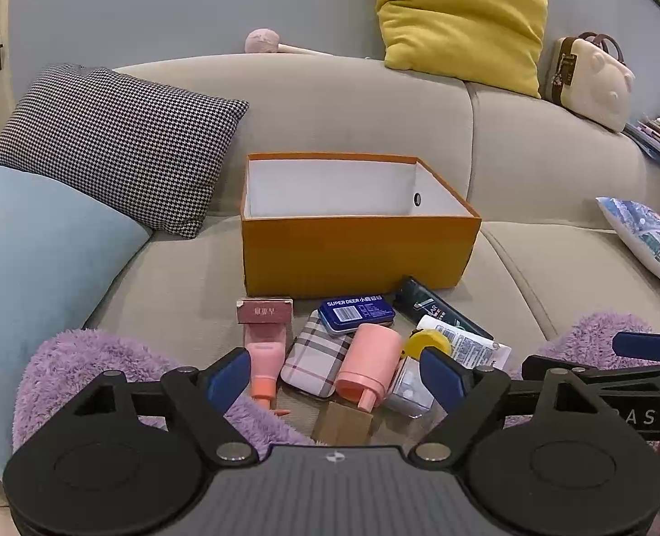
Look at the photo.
(1) For my depth test, please say which of the open orange box located at 356,255 and the plaid case located at 317,359 is the farther object.
Solution: the open orange box
(2) What's the camera depth reading for the yellow pillow located at 461,28 (m)?
Solution: 0.519 metres
(3) Say the depth of the pink bottle located at 370,364. (Unit: m)
Solution: 0.282 metres
(4) I'd like the distance from the camera to the dark tube located at 438,312. (Unit: m)
Solution: 0.351 metres
(5) How far from the cream bear-shaped case located at 592,82 is the open orange box located at 356,255 (m)?
Solution: 0.794 metres
(6) Now determine: the cream bear-shaped case located at 592,82 or the white tube located at 465,346, which is farther from the camera?
Solution: the cream bear-shaped case
